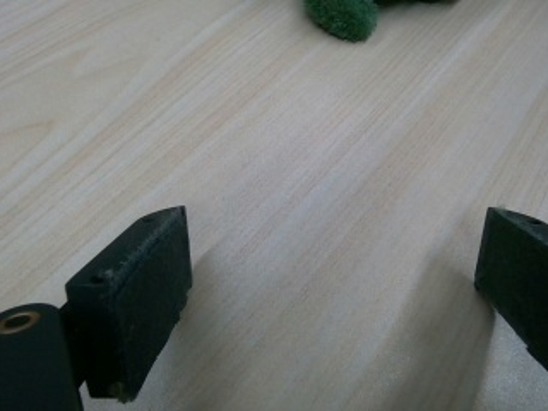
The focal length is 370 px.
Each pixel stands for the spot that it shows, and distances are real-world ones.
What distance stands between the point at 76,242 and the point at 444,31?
0.517ft

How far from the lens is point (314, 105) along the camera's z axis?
134mm

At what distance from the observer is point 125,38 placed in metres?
0.16

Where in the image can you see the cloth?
(341, 16)

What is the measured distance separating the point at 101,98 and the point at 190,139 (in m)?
0.04

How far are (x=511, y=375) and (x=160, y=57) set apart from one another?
0.16m

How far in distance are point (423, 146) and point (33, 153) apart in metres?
0.13

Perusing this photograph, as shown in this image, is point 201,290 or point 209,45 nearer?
point 201,290

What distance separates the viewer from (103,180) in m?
0.12

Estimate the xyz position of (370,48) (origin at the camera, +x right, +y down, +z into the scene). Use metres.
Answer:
(0.039, -0.063, 0.146)

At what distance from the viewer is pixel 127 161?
0.417 feet

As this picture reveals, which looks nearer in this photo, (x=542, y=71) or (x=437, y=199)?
(x=437, y=199)

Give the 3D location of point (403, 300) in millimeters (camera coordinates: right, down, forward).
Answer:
(36, 26, 100)

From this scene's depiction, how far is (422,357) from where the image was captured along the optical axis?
3.65 inches

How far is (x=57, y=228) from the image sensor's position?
117mm

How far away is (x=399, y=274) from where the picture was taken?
0.338 feet

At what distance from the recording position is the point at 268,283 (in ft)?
0.34

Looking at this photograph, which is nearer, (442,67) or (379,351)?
(379,351)
